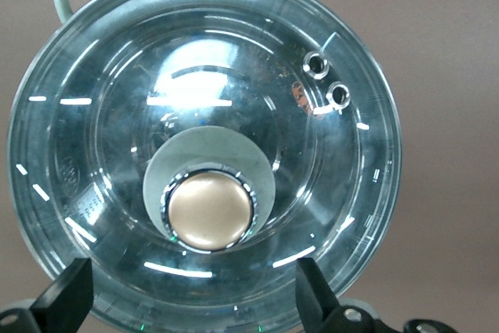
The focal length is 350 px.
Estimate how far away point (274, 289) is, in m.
0.246
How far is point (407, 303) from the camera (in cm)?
39.0
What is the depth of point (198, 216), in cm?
16.1
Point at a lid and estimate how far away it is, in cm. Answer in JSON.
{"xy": [205, 138], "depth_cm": 18.0}
